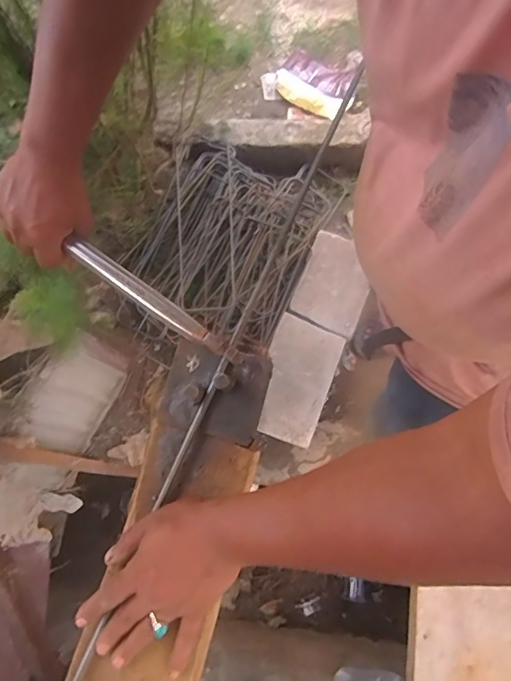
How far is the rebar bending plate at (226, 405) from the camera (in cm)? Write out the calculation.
Endpoints: (166, 379), (264, 403)
Real size ~ 10.1 cm
Size in the image = sqrt((264 - 166)**2 + (403 - 379)**2) = 101 px
Focal length ~ 450 px
Depth = focal length * real size / size in the image = 450 * 10.1 / 101 = 45.0 cm
